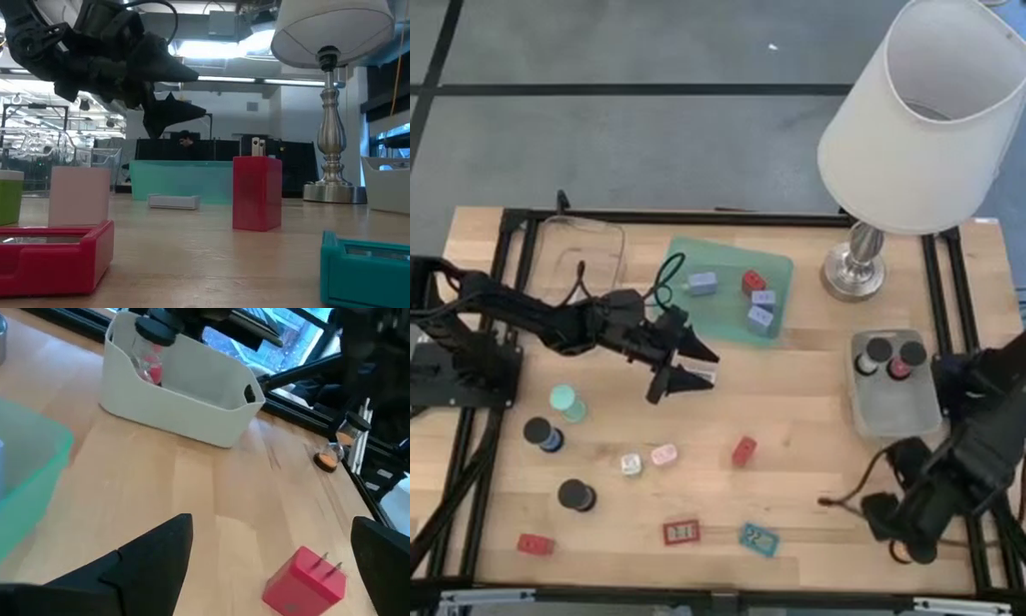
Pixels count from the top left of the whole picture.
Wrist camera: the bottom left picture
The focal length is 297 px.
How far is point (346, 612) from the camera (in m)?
0.293
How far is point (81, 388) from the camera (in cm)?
35.6
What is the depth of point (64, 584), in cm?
5.8
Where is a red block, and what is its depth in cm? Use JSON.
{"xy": [303, 585], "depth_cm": 23.3}
